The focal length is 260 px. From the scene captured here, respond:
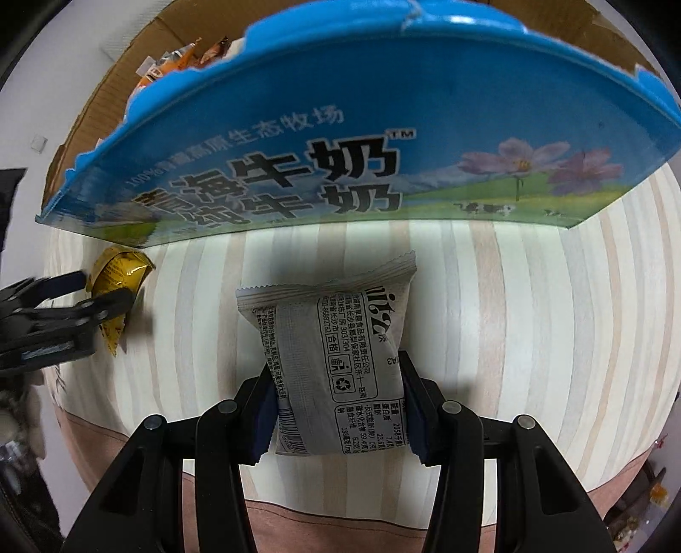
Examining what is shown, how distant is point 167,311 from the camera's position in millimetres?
163

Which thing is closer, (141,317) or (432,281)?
(432,281)

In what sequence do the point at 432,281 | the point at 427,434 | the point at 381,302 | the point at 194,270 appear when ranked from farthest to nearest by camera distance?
the point at 194,270 → the point at 432,281 → the point at 381,302 → the point at 427,434

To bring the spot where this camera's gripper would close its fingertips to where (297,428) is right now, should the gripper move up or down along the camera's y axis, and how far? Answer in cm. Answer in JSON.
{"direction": "down", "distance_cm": 2.2}

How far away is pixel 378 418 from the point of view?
9.7 centimetres

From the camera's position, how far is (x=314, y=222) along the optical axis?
136 mm

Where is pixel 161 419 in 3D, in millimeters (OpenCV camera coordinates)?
(-62, 46, 69)

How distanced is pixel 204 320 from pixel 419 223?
14.0 cm

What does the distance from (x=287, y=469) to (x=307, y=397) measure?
0.082 meters

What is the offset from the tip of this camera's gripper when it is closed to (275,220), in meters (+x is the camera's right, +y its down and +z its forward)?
(-0.034, -0.073, 0.003)

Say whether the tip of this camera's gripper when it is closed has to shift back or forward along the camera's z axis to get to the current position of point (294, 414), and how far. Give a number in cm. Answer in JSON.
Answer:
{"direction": "back", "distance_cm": 2.9}

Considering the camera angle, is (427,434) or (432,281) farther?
(432,281)

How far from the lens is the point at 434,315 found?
0.402ft

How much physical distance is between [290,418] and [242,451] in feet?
0.122

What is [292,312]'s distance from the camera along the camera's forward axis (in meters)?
0.101

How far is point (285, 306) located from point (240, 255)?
66 millimetres

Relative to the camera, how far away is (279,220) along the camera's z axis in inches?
5.26

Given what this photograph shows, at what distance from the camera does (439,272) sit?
12.4cm

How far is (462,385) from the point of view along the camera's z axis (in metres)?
0.117

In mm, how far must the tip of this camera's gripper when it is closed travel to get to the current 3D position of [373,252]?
58

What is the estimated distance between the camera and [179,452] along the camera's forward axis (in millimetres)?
63

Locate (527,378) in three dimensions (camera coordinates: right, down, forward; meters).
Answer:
(0.103, 0.048, 0.110)

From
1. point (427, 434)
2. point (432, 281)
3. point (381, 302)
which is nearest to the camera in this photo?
point (427, 434)

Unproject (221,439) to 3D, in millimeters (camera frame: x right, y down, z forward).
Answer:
(-34, 44, 63)

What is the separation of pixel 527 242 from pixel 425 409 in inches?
4.17

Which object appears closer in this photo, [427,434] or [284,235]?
[427,434]

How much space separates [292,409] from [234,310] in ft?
0.243
